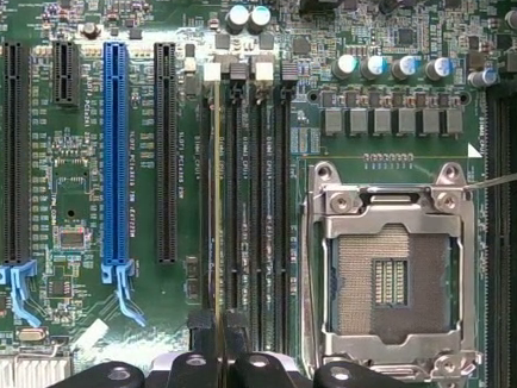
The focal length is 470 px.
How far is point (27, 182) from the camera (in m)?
0.195
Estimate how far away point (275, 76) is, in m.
0.198
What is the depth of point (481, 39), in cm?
20.4
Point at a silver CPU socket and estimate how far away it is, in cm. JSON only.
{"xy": [391, 308], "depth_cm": 19.9}
